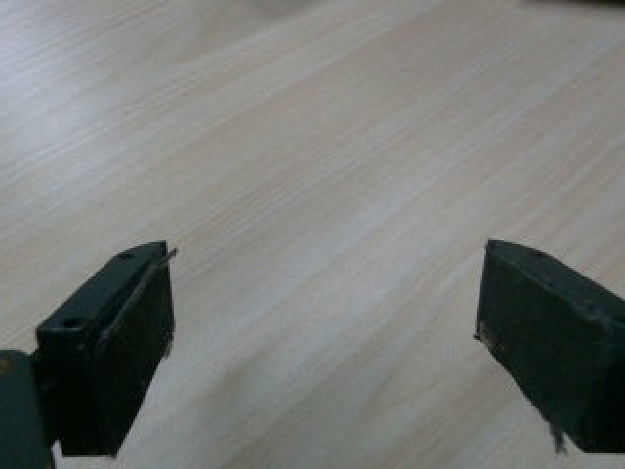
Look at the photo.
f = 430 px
Point (540, 149) is how far from the camera?

About 176 mm.

From this vantage point, how far off is point (473, 395)?

About 126 mm.

Find the difference in distance from the camera, point (170, 161) versus point (83, 444).

About 108 mm.

What's the distance to point (186, 45) from the camera position?

About 215 mm.

Point (456, 208): less than 90 mm from camera? Answer yes or no.

No.

Quick sanity check: point (430, 126) more than 100 mm out from the camera? Answer yes or no.

Yes.

